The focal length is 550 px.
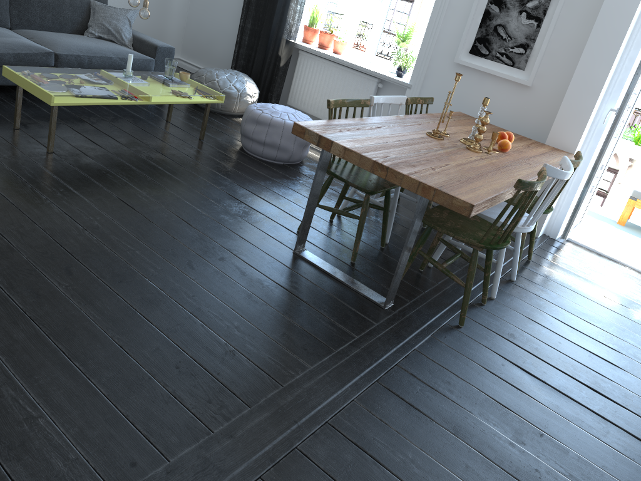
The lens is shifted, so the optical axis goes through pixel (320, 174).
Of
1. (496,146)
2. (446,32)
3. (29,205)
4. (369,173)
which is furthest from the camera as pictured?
(446,32)

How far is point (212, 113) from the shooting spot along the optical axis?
17.2 feet

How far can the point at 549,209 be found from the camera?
11.7ft

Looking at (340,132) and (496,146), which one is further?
(496,146)

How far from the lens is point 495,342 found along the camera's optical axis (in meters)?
2.72

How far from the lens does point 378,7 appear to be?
18.6 feet

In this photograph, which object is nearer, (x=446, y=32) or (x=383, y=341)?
(x=383, y=341)

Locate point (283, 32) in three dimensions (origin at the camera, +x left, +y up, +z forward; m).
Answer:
(0.38, 1.46, 5.69)

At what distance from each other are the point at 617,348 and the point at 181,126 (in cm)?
349

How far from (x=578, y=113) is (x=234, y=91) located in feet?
9.75

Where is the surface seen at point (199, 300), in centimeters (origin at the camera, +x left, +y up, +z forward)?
(53, -55, 241)

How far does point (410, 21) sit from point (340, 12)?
2.83 feet

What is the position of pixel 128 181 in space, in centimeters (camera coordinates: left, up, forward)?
(117, -4, 335)

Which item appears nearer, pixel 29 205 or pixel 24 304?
pixel 24 304

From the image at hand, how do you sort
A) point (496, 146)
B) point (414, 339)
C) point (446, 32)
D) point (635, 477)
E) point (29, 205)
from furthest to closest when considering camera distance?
point (446, 32), point (496, 146), point (29, 205), point (414, 339), point (635, 477)

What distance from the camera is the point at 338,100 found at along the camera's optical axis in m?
3.18

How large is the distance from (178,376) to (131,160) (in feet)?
6.68

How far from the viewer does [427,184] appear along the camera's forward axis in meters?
2.42

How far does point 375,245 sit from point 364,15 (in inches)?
125

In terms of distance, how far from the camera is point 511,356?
2.64 metres

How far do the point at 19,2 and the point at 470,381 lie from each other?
4.65 metres

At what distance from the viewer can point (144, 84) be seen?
11431mm

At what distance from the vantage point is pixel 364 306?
2.72m
